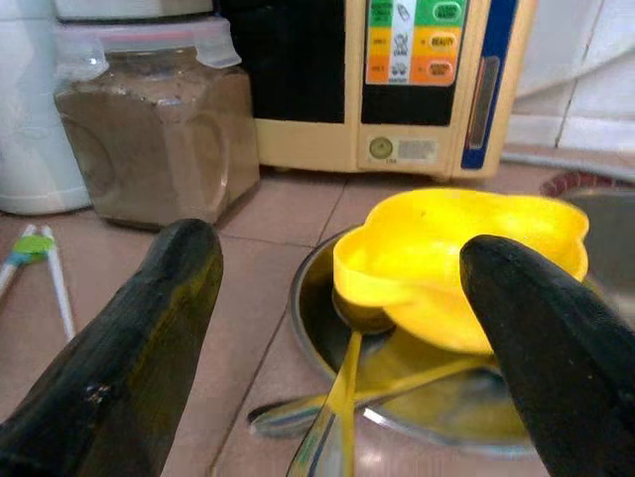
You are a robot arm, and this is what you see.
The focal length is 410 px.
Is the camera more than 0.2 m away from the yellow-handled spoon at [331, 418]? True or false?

false

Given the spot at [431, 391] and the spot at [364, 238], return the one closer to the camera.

the spot at [431, 391]

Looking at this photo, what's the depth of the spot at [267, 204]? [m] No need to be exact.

0.35 m

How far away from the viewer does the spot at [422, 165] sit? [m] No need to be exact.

0.34 m

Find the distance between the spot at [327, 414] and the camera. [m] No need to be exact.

0.16 m

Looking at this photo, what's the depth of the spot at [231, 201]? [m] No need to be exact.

0.32 m

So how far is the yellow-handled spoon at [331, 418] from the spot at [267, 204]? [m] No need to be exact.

0.22 m

